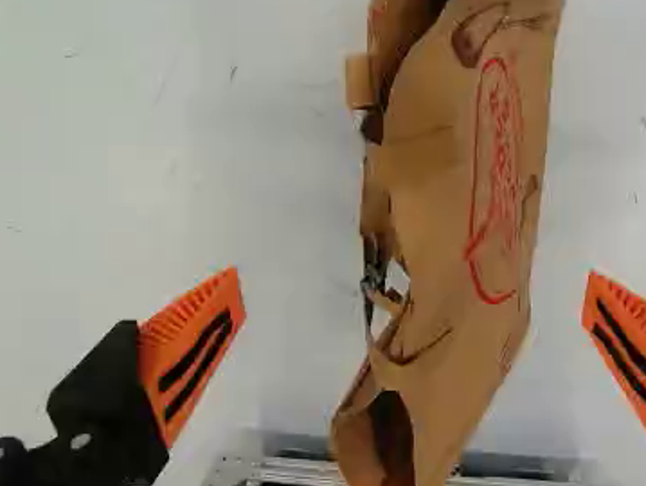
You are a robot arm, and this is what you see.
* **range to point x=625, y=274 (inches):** 19
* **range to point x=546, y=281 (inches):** 20
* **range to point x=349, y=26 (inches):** 17
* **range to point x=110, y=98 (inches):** 21
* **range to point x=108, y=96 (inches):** 21
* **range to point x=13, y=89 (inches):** 21
